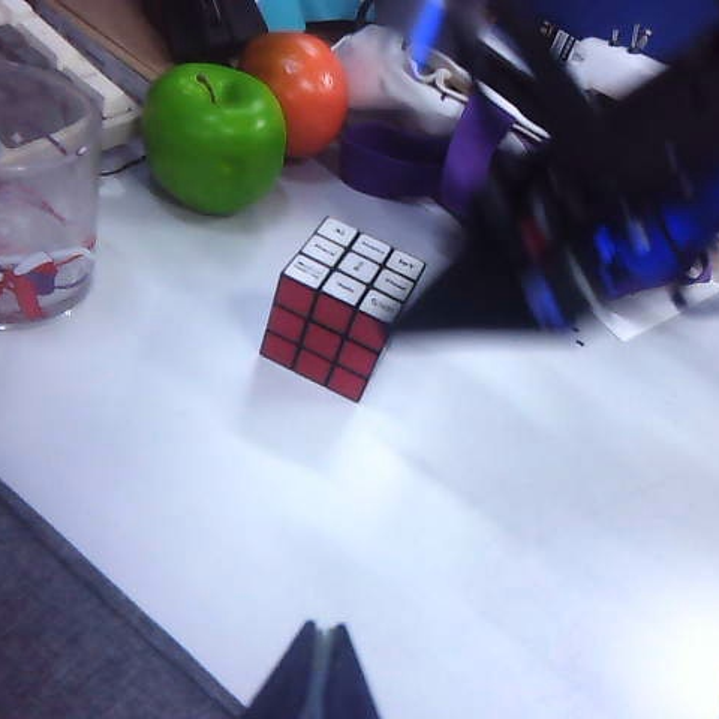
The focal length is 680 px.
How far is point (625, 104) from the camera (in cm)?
21.1
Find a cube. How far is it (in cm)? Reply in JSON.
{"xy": [345, 285], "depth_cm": 30.1}
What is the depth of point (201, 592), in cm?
25.3
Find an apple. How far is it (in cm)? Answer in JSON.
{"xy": [213, 120], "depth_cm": 35.3}
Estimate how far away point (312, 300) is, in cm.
30.1
